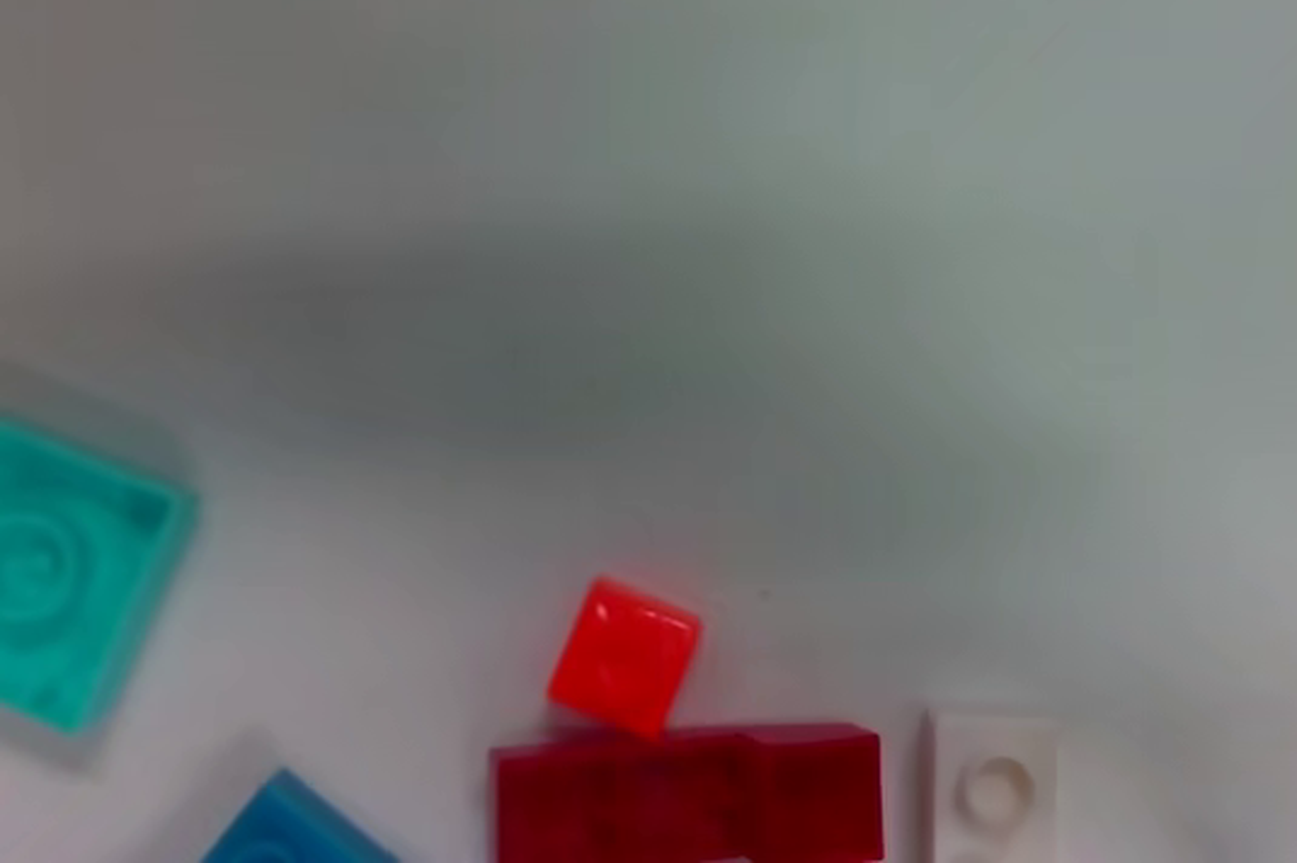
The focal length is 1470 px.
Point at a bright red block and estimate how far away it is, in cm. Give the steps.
Pixel: (624, 653)
Opposite edges: (600, 720), (651, 597)
Apparent span = √((651 - 600)² + (720 - 597)²) = 133 px
Physical span ≈ 1.7 cm
Depth = focal length · physical span / apparent span = 1470 · 1.7 / 133 = 18.8 cm
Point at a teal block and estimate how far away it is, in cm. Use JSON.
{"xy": [73, 585], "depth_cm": 19.1}
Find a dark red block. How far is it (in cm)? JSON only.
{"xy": [684, 798], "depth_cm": 18.9}
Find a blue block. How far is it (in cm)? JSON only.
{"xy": [280, 827], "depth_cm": 18.7}
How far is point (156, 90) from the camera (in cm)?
20.3
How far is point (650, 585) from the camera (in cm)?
19.9
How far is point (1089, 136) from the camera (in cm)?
20.6
